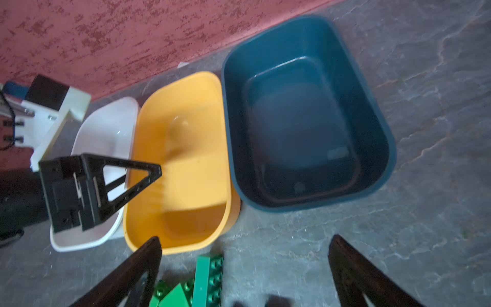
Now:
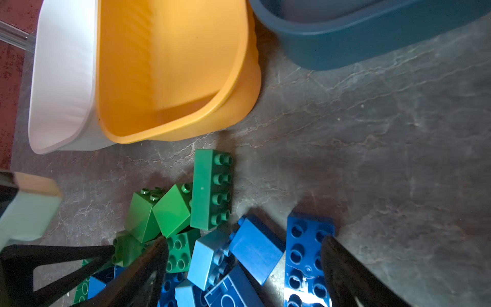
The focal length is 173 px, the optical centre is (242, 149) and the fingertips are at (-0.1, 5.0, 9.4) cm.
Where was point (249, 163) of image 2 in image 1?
[235, 264]
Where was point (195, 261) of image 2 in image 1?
out of view
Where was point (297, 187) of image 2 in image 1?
[268, 286]
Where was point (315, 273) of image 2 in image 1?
out of view
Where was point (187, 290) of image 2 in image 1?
out of view
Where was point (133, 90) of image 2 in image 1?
[149, 199]
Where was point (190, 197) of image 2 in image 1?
[191, 295]
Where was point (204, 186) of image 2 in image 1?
[202, 287]
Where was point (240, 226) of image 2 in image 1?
out of view
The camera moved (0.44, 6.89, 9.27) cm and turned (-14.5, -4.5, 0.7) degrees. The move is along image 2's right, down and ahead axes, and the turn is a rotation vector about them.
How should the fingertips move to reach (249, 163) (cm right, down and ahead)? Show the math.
Same point in image 1: (235, 264)
Lens distortion: small, but non-square pixels can throw off triangulation
Estimated depth ≈ 16.7 cm
Right of the camera = (x − centre x) × depth ÷ focal length = (249 − 242) × 16.7 ÷ 173 = 0.7 cm
Down from the camera = (y − centre y) × depth ÷ focal length = (163 − 149) × 16.7 ÷ 173 = 1.4 cm
From the fingertips = (right, down, depth) − fingertips = (0.7, 1.4, 16.7) − (-0.1, 5.0, 9.4) = (0.8, -3.6, 7.3) cm
Between the fingers? no
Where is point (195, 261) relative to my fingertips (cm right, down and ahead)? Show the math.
Same point in image 1: out of view, so can't triangulate
Estimated depth ≈ 14.7 cm
Right of the camera ≈ -4.0 cm
Down from the camera ≈ 9.0 cm
From the fingertips = (right, down, depth) − fingertips = (-4.0, 9.0, 14.7) − (-0.1, 5.0, 9.4) = (-3.9, 4.0, 5.3) cm
Between the fingers? no
